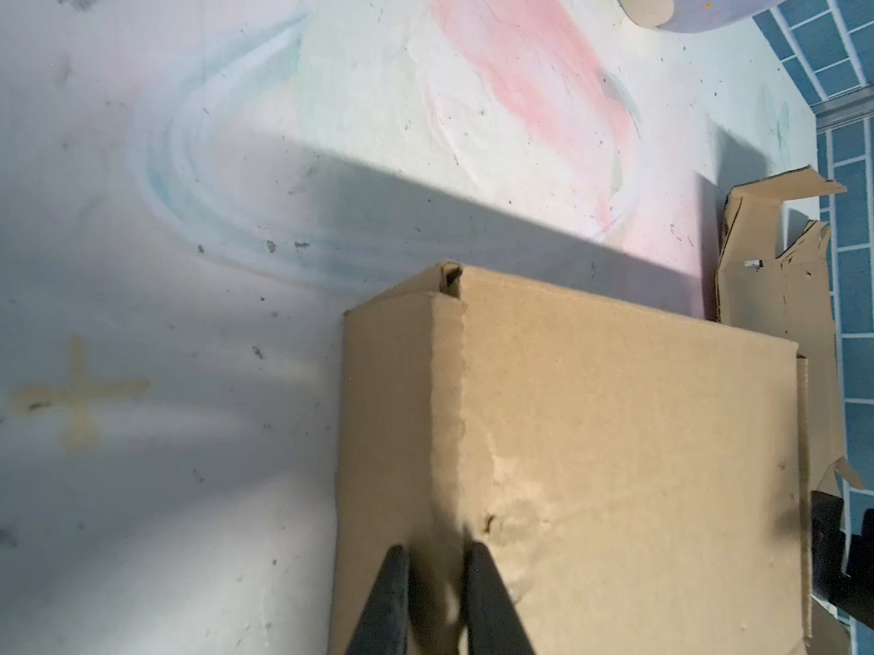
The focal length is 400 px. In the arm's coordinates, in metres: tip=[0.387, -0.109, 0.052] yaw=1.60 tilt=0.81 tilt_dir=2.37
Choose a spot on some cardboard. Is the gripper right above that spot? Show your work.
Cardboard: at (578, 429)
Spot straight below the gripper: (378, 529)
Error right in the picture ≈ 0.052 m
Error up in the picture ≈ 0.024 m
Picture right, in the arm's axes = (cos(yaw), sin(yaw)) = (cos(1.60), sin(1.60)) = (-0.029, 1.000)
Picture up, in the arm's axes = (-sin(yaw), cos(yaw)) = (-1.000, -0.029)
Move = error right × picture right + error up × picture up = 0.052 × (-0.029, 1.000) + 0.024 × (-1.000, -0.029) = (-0.026, 0.051) m
New position = tip + move = (0.387, -0.109) + (-0.026, 0.051) = (0.361, -0.058) m
Distance to move = √((-0.026)² + 0.051²) = 0.057 m
Lined up (within 0.02 m)? 0.057 ≥ 0.02, so no
